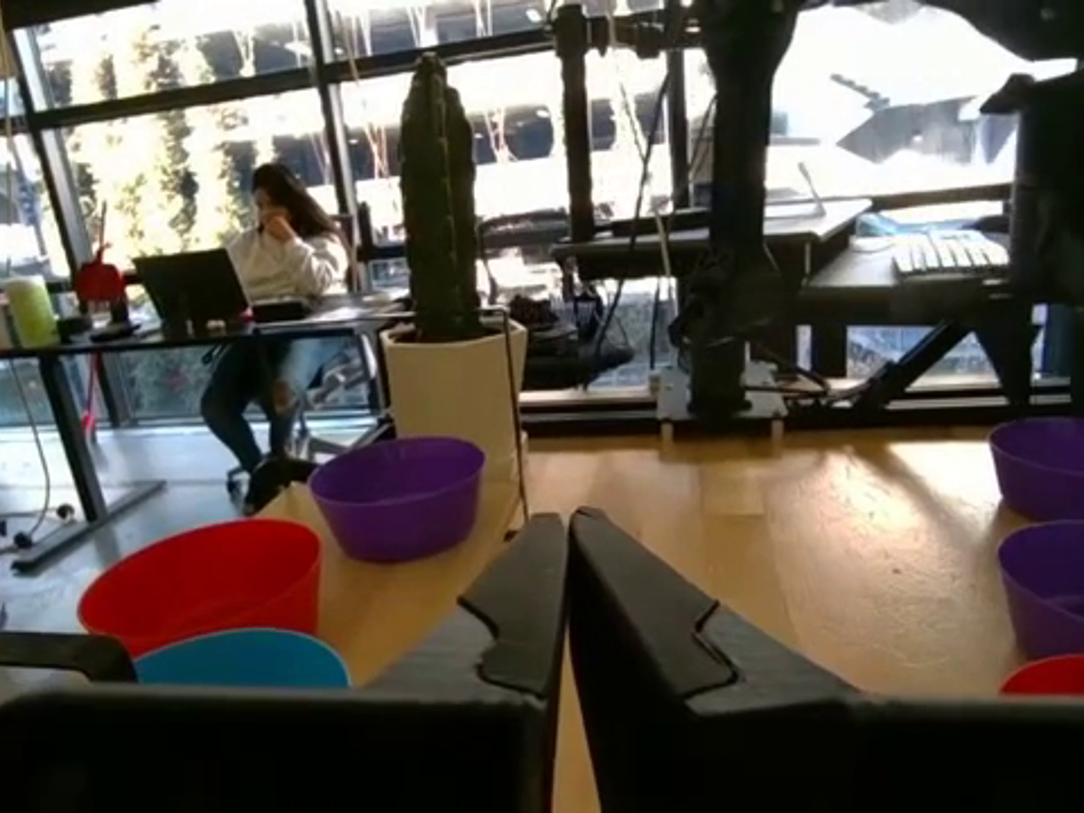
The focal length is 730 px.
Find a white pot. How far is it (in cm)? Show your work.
Position in the image: (455, 387)
Endpoints: (391, 390), (515, 401)
Size in pixels = √((515 − 391)² + (401 − 390)²) = 124 px
True size ≈ 11.3 cm
Depth = focal length × true size ÷ size in pixels = 730 × 11.3 ÷ 124 = 66.5 cm
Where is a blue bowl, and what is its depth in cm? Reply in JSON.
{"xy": [254, 658], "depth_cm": 32.9}
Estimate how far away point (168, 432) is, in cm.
373.1
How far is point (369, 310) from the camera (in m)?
2.17
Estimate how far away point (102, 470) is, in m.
3.31
